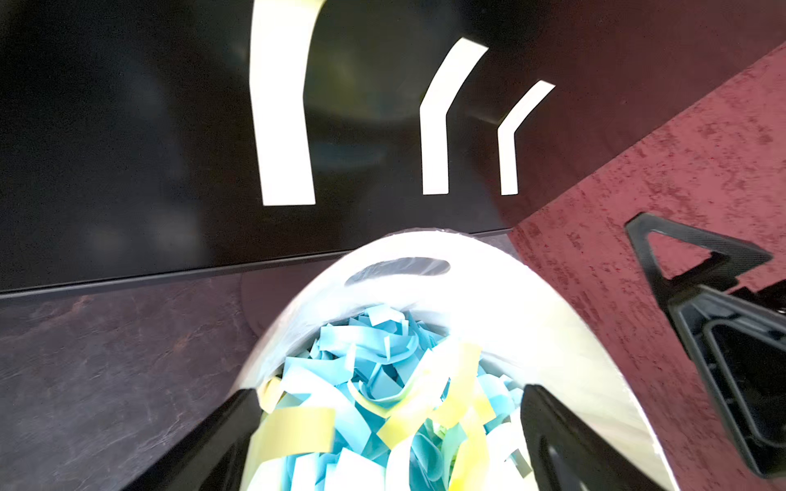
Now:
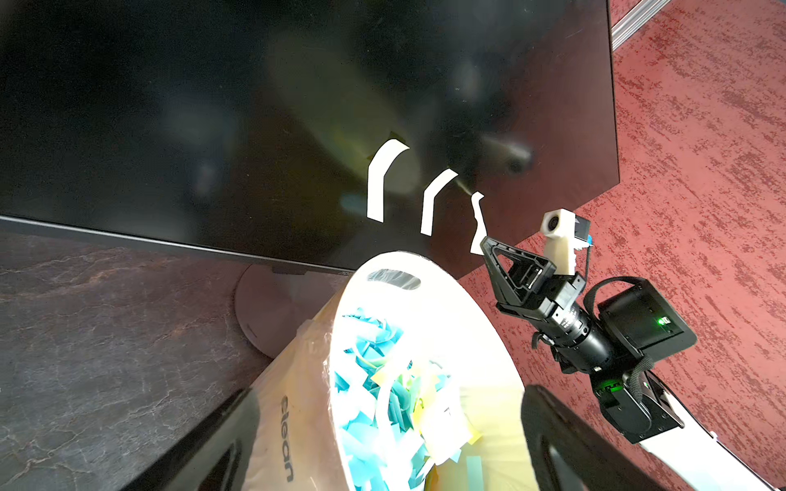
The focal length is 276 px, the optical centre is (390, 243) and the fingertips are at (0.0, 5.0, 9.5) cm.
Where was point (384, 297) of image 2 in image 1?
[397, 290]
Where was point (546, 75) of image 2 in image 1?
out of view
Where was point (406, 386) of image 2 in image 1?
[434, 443]
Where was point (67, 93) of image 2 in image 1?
out of view
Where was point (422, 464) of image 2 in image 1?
out of view
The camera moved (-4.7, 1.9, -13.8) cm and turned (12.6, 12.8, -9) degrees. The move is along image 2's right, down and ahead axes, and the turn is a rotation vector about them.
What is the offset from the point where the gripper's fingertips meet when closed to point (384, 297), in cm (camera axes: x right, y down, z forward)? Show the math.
Match in image 1: (397, 290)
Lens distortion: small
With the camera's turn undone = (397, 290) rotated by (-12.6, -12.8, 9) degrees = (320, 353)
Disparity in x = 320 - 384 = -64 px
Pixels from centre = 320 - 390 = -70 px
Depth = (focal length * move right - pixels from centre * move ahead) / disparity = (276 * (-4.7) - (-70) * (-13.8)) / (-64) = (-1297.2 - 966) / (-64) = -2263.2 / (-64) = 35.4 cm
Right of the camera: about -0.8 cm
Down from the camera: about 6.5 cm
From the fingertips = (right, down, depth) - fingertips = (-0.8, 6.5, 35.4) - (0.0, 5.0, 9.5) = (-0.8, 1.5, 25.9) cm
If I closed now, would that point be between the fingertips? no
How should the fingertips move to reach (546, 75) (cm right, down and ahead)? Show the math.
Match in image 1: out of view, so can't triangulate
Depth by eye: about 22.1 cm
Right of the camera: about 12.5 cm
Down from the camera: about -12.7 cm
From the fingertips = (right, down, depth) - fingertips = (12.5, -12.7, 22.1) - (0.0, 5.0, 9.5) = (12.5, -17.7, 12.6) cm
If I closed now, would that point be between the fingertips? no
